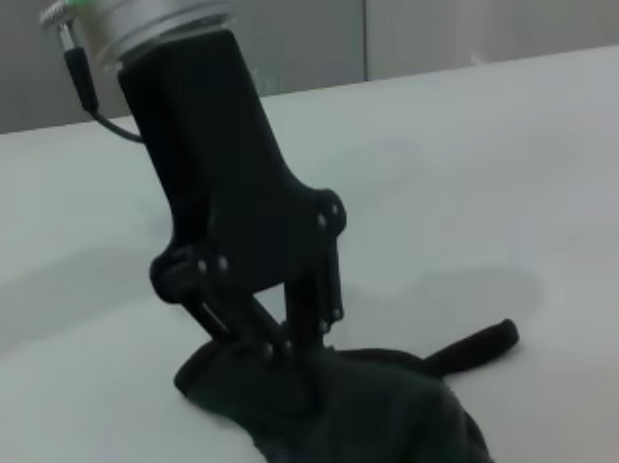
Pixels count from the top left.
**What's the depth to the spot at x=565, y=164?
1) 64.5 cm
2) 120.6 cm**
1

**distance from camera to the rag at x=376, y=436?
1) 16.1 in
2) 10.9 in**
1

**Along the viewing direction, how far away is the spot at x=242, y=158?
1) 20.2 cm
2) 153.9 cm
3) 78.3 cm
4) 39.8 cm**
4

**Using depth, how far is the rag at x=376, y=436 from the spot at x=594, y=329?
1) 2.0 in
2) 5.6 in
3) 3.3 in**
2

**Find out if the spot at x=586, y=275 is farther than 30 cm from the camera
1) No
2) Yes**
2

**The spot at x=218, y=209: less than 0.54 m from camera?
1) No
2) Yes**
2

